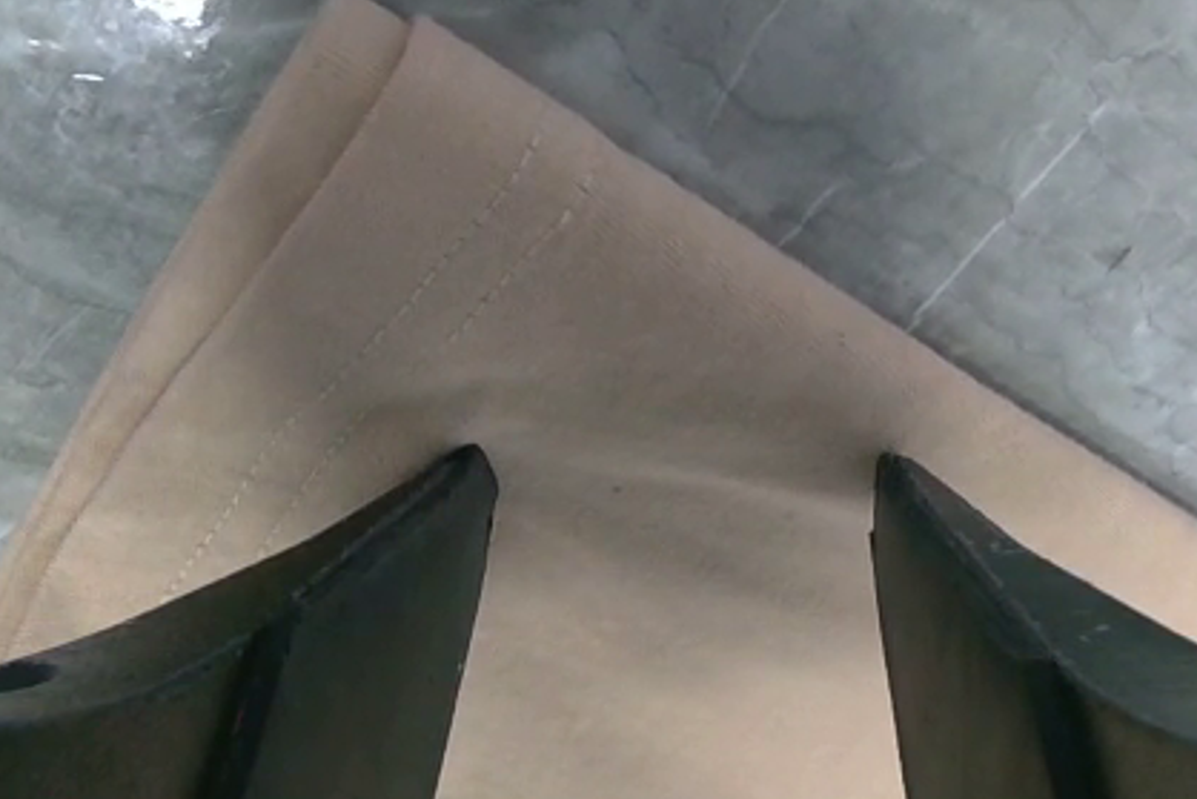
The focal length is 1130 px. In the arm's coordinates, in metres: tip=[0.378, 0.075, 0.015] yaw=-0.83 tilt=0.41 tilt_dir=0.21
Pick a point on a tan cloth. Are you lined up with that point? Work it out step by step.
Tan cloth: pixel (422, 264)
Going straight down, the gripper lands at: (662, 448)
Gap right in the image ≈ -0.029 m
Gap up in the image ≈ 0.031 m
Image right, in the arm's axes = (cos(yaw), sin(yaw)) = (cos(-0.83), sin(-0.83)) = (0.675, -0.738)
Image up, in the arm's axes = (-sin(yaw), cos(yaw)) = (0.738, 0.675)
Move = gap right · image right + gap up · image up = -0.029 · (0.675, -0.738) + 0.031 · (0.738, 0.675) = (0.003, 0.042) m
Target = tip + move = (0.378, 0.075) + (0.003, 0.042) = (0.381, 0.117) m
Length of the move = √(0.003² + 0.042²) = 0.042 m
Lined up (within 0.02 m)? 0.042 ≥ 0.02, so no
